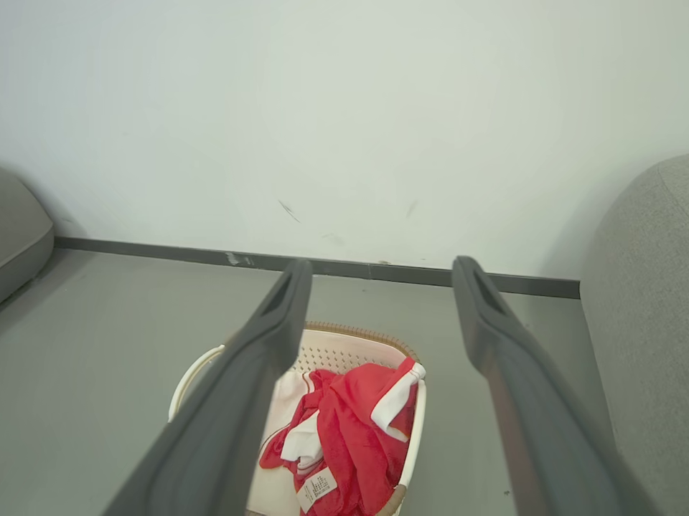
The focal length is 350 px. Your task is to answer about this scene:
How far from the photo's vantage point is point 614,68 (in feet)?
1.28

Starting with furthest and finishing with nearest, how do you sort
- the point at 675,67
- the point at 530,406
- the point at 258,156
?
1. the point at 258,156
2. the point at 675,67
3. the point at 530,406

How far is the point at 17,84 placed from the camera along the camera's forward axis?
2.398ft

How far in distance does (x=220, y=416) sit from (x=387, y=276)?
0.70 meters

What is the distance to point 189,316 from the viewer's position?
2.592 ft

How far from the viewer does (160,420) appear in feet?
1.97

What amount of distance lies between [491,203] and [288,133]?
1.171ft

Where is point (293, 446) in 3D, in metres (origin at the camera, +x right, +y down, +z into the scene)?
(-0.066, 0.249, 0.470)

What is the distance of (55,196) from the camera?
3.152 feet

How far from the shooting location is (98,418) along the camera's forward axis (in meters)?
0.63

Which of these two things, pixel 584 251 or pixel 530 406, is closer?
pixel 530 406

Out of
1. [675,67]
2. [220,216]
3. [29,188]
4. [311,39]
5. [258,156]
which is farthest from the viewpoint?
[29,188]

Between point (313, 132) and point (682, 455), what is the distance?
58.1 cm

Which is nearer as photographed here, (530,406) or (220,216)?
(530,406)

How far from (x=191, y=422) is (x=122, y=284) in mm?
1004

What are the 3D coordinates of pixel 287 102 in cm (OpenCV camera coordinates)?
(-8.9, -24.9, 56.7)

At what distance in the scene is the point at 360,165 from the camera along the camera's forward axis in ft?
1.97

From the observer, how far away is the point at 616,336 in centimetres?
37.3

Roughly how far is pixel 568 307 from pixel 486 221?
9.03 inches

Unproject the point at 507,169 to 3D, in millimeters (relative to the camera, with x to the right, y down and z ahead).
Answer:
(247, -134, 515)

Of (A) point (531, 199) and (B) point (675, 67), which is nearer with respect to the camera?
(B) point (675, 67)

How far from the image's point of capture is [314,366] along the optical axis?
1.842 ft

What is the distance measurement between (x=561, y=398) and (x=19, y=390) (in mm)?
963
